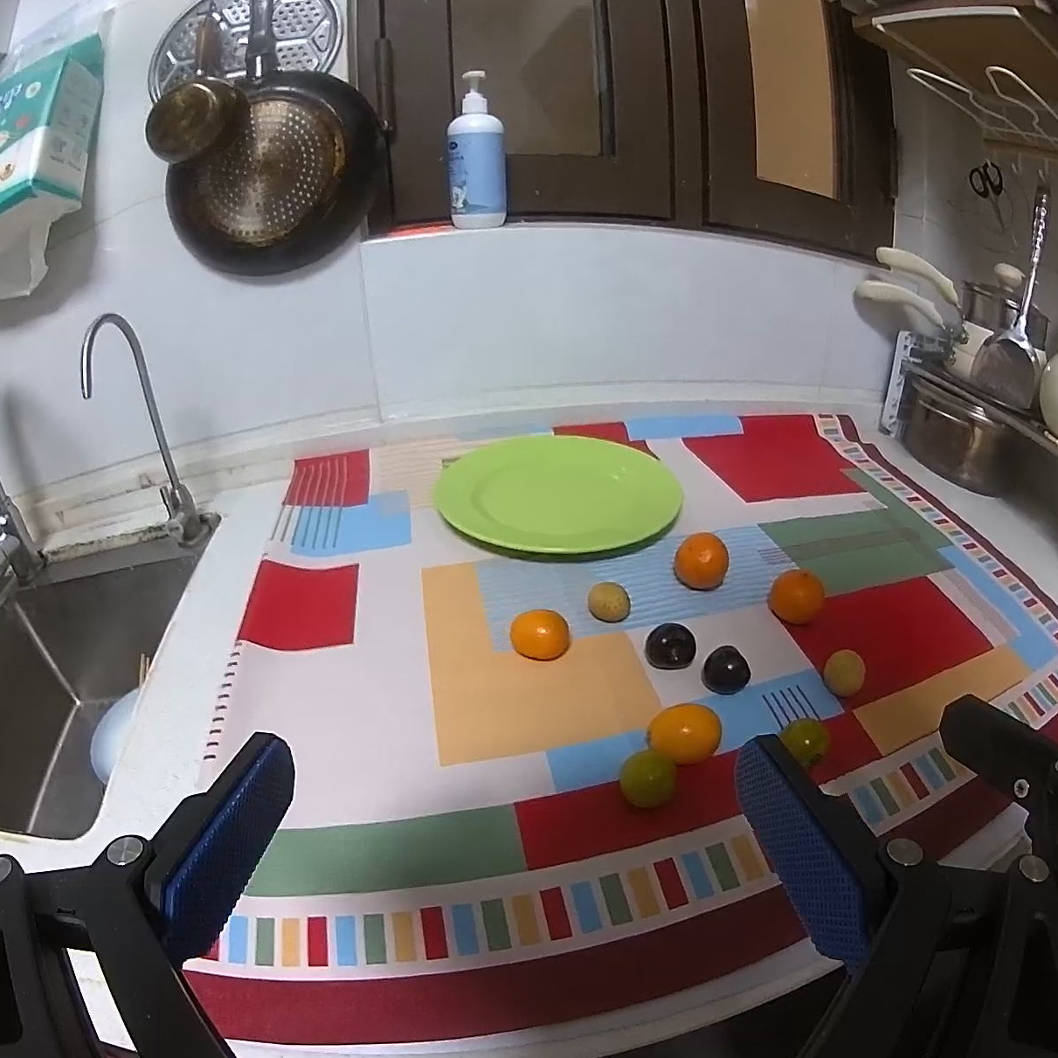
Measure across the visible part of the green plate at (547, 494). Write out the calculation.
True span ~ 21.8 cm
Edge pixels: (434, 490), (681, 500)
Span in pixels = sqrt((681 - 434)**2 + (500 - 490)**2) = 247 px
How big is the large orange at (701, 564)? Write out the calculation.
True span ~ 4.1 cm
Edge pixels: (701, 532), (701, 590)
Span in pixels = 590 - 532 = 58 px
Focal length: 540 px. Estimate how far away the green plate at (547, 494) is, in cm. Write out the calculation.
Depth = focal length * true span / span in pixels = 540 * 21.8 / 247 = 47.7 cm
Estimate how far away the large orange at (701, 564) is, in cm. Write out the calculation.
Depth = focal length * true span / span in pixels = 540 * 4.1 / 58 = 38.2 cm
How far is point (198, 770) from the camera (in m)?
0.252
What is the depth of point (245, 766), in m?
0.088
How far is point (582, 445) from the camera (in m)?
0.547
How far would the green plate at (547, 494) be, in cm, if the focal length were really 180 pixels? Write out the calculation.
Depth = focal length * true span / span in pixels = 180 * 21.8 / 247 = 15.9 cm
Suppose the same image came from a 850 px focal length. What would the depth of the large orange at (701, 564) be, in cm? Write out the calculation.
Depth = focal length * true span / span in pixels = 850 * 4.1 / 58 = 60.1 cm
